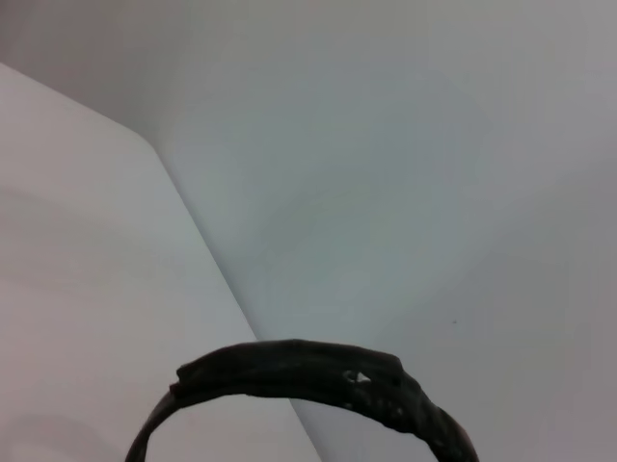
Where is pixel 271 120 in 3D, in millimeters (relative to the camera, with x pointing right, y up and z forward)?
(-47, 120, 626)

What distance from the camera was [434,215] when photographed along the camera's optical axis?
481mm

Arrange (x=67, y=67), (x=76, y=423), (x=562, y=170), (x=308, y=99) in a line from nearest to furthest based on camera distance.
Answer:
(x=76, y=423) < (x=562, y=170) < (x=308, y=99) < (x=67, y=67)

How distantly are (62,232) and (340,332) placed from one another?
240mm

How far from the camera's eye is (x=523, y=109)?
456 millimetres

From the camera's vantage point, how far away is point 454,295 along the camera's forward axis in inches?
17.85

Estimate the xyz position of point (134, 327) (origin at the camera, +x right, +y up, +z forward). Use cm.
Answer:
(-13.2, -7.0, 42.8)

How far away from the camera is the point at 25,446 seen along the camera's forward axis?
11.49 inches

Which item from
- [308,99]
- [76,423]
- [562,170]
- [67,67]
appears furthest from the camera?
[67,67]

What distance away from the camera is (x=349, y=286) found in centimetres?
51.5

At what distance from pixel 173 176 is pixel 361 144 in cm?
26.8

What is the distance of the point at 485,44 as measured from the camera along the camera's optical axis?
49.0cm

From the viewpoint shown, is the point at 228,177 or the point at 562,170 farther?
the point at 228,177

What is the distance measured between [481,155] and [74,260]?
12.76 inches

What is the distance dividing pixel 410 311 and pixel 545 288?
0.348 feet

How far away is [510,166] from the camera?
0.452 m

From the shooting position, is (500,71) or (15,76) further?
(15,76)

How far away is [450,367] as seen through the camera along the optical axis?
1.450 ft

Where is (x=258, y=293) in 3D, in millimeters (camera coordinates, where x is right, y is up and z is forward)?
(-56, -60, 576)

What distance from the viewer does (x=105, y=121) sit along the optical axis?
0.691 metres

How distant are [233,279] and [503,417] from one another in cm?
29.9

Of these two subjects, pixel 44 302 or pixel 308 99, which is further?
pixel 308 99

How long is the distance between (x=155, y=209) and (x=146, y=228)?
0.171 ft
